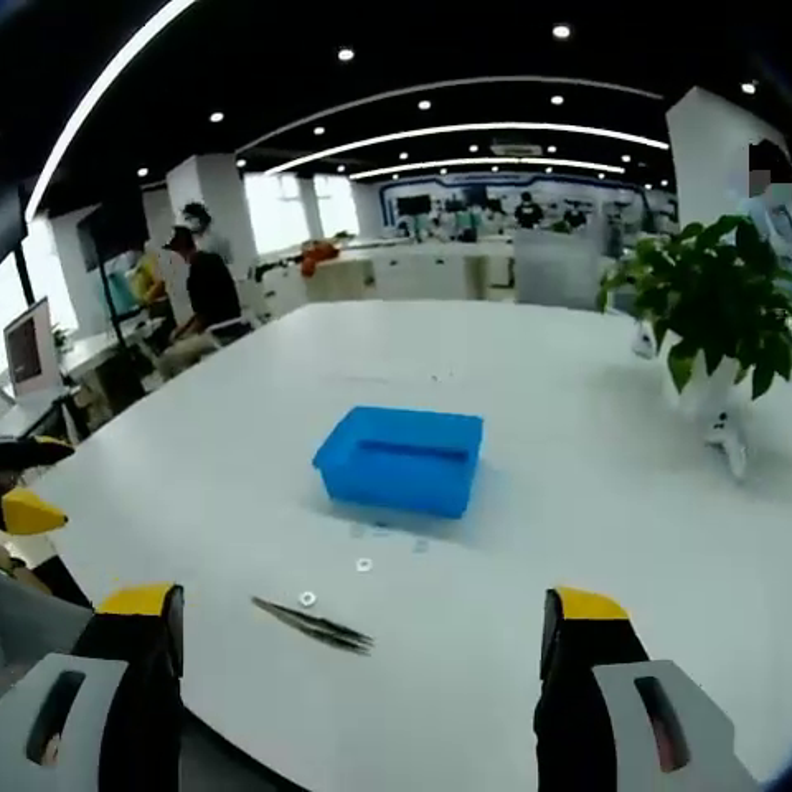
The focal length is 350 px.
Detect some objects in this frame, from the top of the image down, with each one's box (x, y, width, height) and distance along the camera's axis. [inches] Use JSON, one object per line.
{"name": "computer monitor", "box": [78, 188, 70, 83], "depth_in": 49.5}
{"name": "computer monitor", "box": [396, 195, 35, 23], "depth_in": 187.3}
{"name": "office chair", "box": [206, 310, 56, 40], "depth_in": 79.5}
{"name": "blue plastic box", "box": [314, 406, 169, 112], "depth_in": 16.2}
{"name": "metal tweezers", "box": [251, 597, 122, 58], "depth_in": 9.9}

